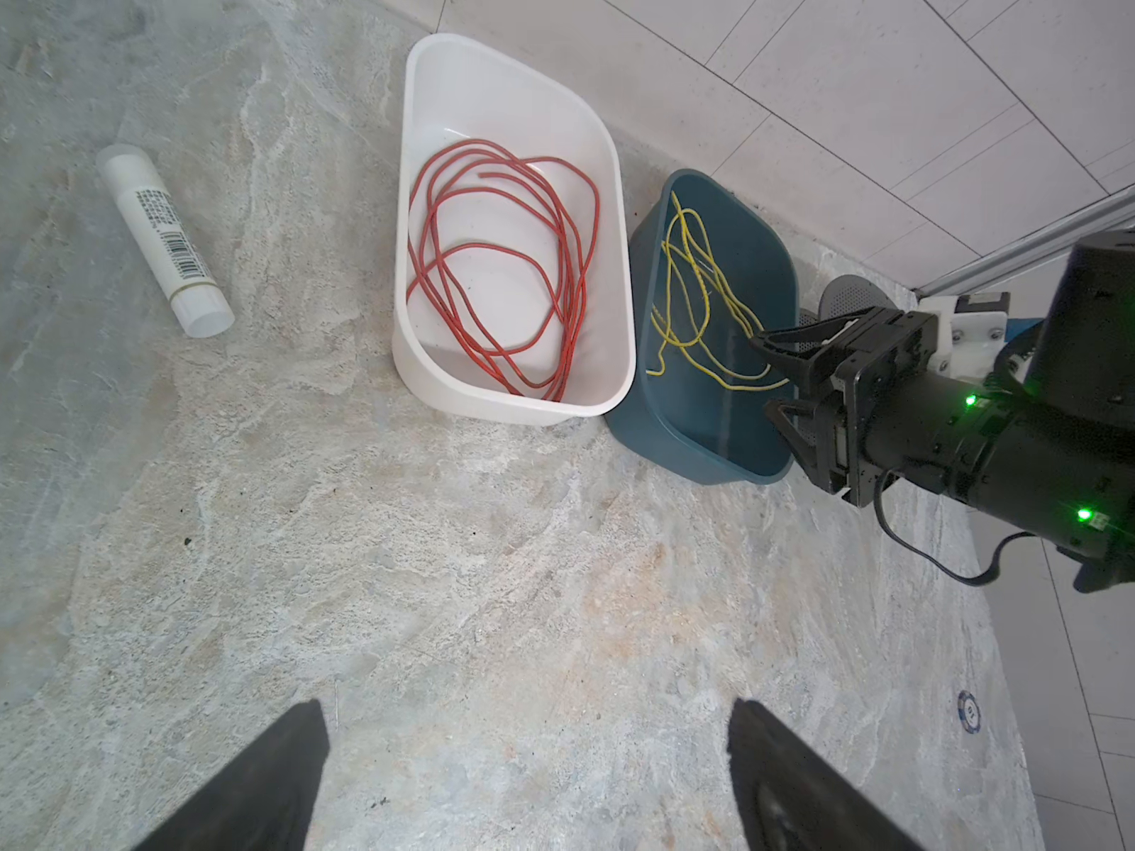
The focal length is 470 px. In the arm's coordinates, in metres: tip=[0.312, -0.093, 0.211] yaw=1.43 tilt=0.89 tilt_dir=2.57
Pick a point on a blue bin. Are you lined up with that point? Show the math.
Blue bin: at (660, 418)
Where the gripper would land, going straight down: (353, 661)
Offset right in the picture ≈ 0.173 m
Offset up in the picture ≈ 0.141 m
Picture right, in the arm's axes = (cos(yaw), sin(yaw)) = (cos(1.43), sin(1.43)) = (0.140, 0.990)
Picture up, in the arm's axes = (-sin(yaw), cos(yaw)) = (-0.990, 0.140)
Move = offset right × picture right + offset up × picture up = 0.173 × (0.140, 0.990) + 0.141 × (-0.990, 0.140) = (-0.115, 0.191) m
Goal = tip + move = (0.312, -0.093) + (-0.115, 0.191) = (0.197, 0.098) m
Distance to move = √((-0.115)² + 0.191²) = 0.223 m
Lined up (within 0.02 m)? 0.223 ≥ 0.02, so no
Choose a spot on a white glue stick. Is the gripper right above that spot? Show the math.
White glue stick: at (197, 299)
Where the gripper would land, going straight down: (353, 661)
Offset right in the picture ≈ -0.100 m
Offset up in the picture ≈ 0.170 m
Picture right, in the arm's axes = (cos(yaw), sin(yaw)) = (cos(1.43), sin(1.43)) = (0.140, 0.990)
Picture up, in the arm's axes = (-sin(yaw), cos(yaw)) = (-0.990, 0.140)
Move = offset right × picture right + offset up × picture up = -0.100 × (0.140, 0.990) + 0.170 × (-0.990, 0.140) = (-0.182, -0.075) m
Goal = tip + move = (0.312, -0.093) + (-0.182, -0.075) = (0.130, -0.168) m
Distance to move = √((-0.182)² + (-0.075)²) = 0.197 m
Lined up (within 0.02 m)? 0.197 ≥ 0.02, so no
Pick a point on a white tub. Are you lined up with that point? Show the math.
White tub: at (472, 93)
Where the gripper would land, going straight down: (353, 661)
Offset right in the picture ≈ 0.037 m
Offset up in the picture ≈ 0.365 m
Picture right, in the arm's axes = (cos(yaw), sin(yaw)) = (cos(1.43), sin(1.43)) = (0.140, 0.990)
Picture up, in the arm's axes = (-sin(yaw), cos(yaw)) = (-0.990, 0.140)
Move = offset right × picture right + offset up × picture up = 0.037 × (0.140, 0.990) + 0.365 × (-0.990, 0.140) = (-0.356, 0.088) m
Goal = tip + move = (0.312, -0.093) + (-0.356, 0.088) = (-0.044, -0.005) m
Distance to move = √((-0.356)² + 0.088²) = 0.367 m
Lined up (within 0.02 m)? 0.367 ≥ 0.02, so no
